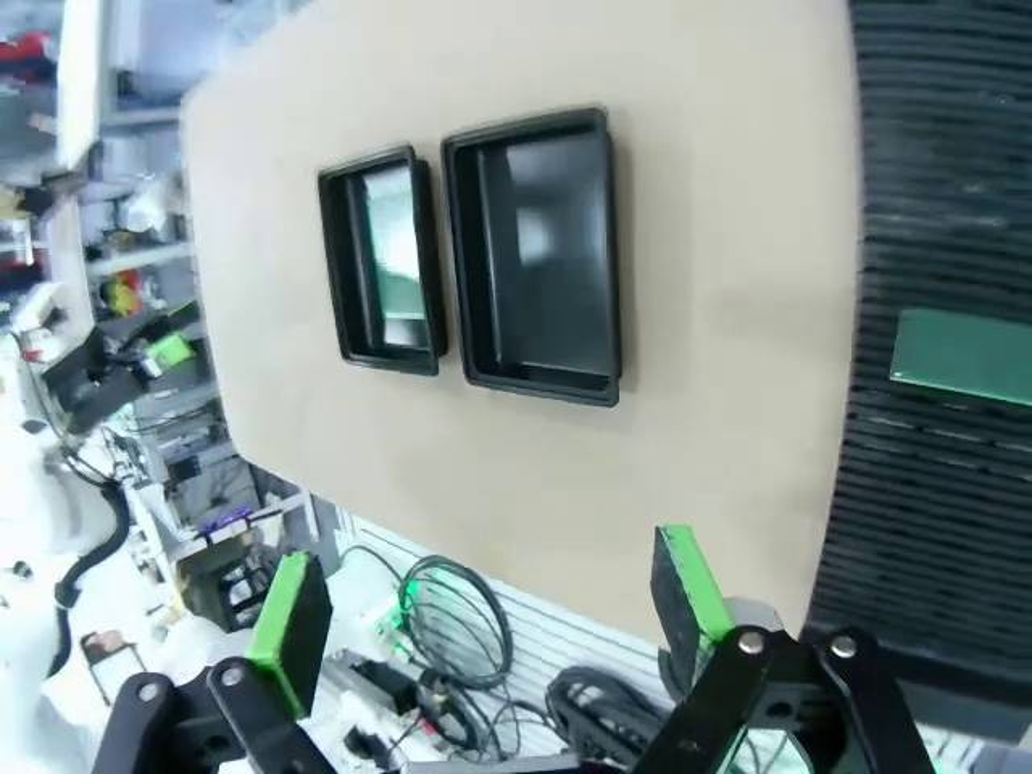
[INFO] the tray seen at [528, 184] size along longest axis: 18.9 centimeters
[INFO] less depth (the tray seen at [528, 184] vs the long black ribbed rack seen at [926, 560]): the long black ribbed rack
